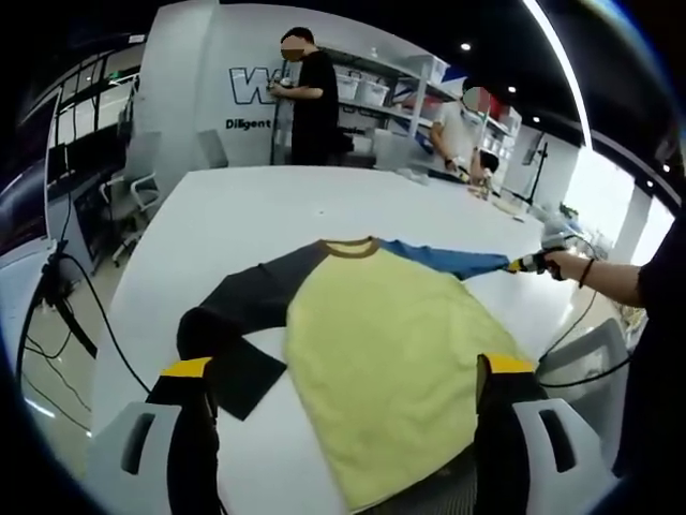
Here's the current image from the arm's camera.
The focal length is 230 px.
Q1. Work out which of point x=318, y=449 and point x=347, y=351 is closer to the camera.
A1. point x=318, y=449

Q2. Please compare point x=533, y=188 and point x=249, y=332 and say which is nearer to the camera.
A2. point x=249, y=332

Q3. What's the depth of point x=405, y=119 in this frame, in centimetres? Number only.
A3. 271.5

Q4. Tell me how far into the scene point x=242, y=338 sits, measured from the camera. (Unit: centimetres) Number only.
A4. 24.9

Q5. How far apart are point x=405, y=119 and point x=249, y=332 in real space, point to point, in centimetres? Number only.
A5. 332.3

